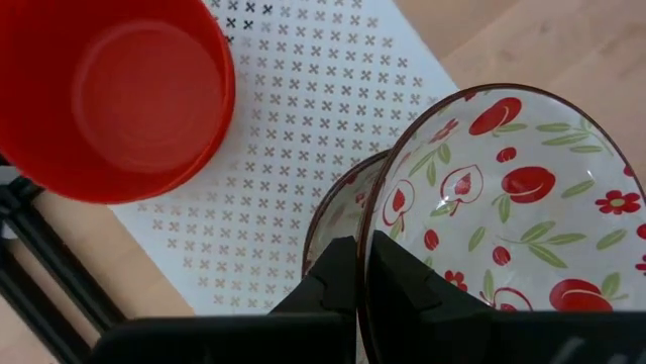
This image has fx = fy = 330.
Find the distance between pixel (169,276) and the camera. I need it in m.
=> Approx. 0.216m.
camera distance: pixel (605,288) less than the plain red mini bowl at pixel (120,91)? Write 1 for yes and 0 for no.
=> 1
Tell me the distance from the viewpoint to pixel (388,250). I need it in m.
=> Approx. 0.088m.
